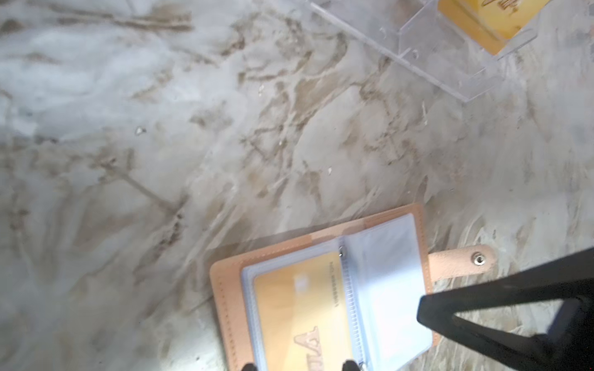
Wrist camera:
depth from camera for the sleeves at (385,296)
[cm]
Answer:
Roughly 17.7 cm.
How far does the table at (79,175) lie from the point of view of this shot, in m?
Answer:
Roughly 0.111 m.
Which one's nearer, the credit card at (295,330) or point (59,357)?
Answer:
Point (59,357).
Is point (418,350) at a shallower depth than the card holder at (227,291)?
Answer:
No.
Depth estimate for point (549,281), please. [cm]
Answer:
Roughly 11.3 cm.
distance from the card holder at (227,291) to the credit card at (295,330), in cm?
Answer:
Roughly 4.2 cm.
